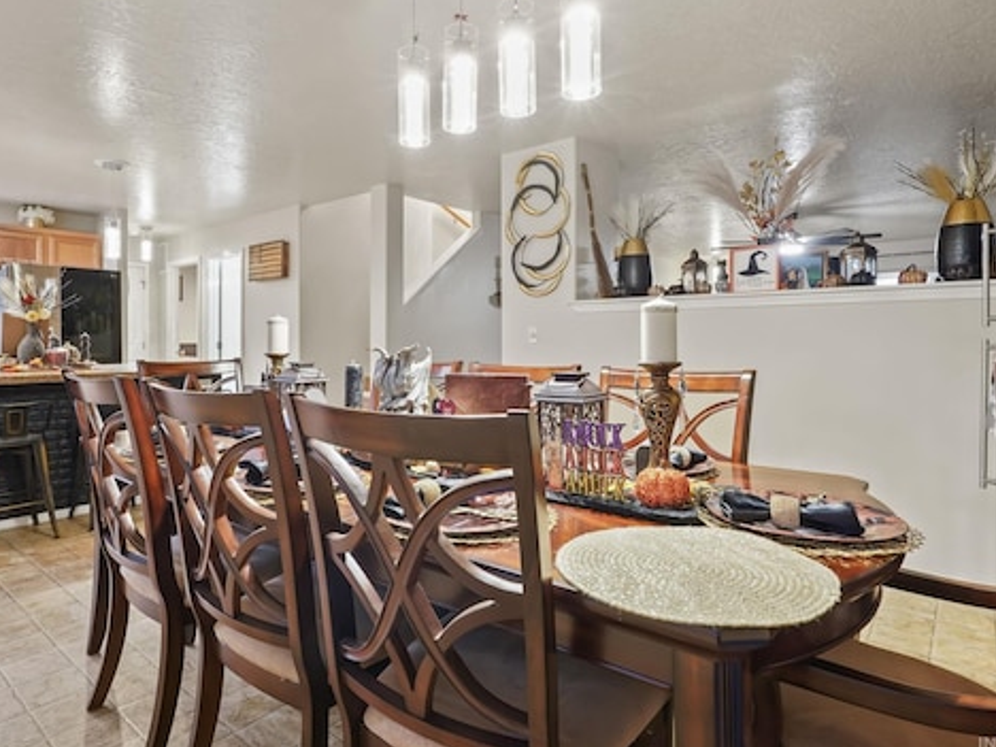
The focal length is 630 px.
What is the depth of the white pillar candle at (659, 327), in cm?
146.9
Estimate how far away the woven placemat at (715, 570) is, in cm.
88.7
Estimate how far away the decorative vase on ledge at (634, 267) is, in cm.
398.8
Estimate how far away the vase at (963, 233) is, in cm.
292.6
